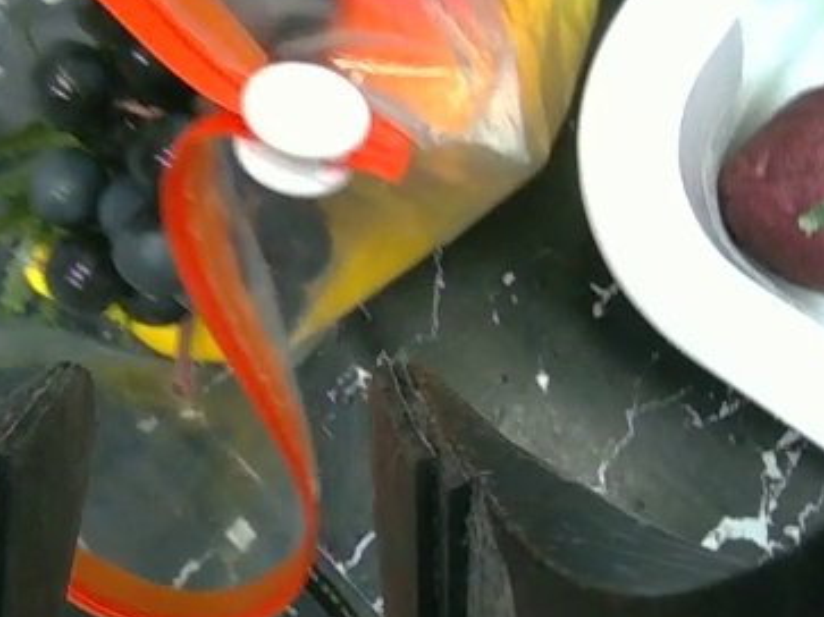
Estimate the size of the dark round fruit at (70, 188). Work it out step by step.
Real span ≈ 1.5 cm
Edges: (28, 188), (105, 188)
Span in pixels = 105 - 28 = 77 px
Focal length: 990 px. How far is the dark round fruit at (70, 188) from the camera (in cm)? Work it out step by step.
Depth = focal length × real span / span in pixels = 990 × 1.5 / 77 = 19.3 cm
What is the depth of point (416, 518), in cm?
10.7
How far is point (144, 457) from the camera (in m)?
0.371
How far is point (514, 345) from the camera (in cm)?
32.0
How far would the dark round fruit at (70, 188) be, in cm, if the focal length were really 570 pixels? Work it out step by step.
Depth = focal length × real span / span in pixels = 570 × 1.5 / 77 = 11.1 cm
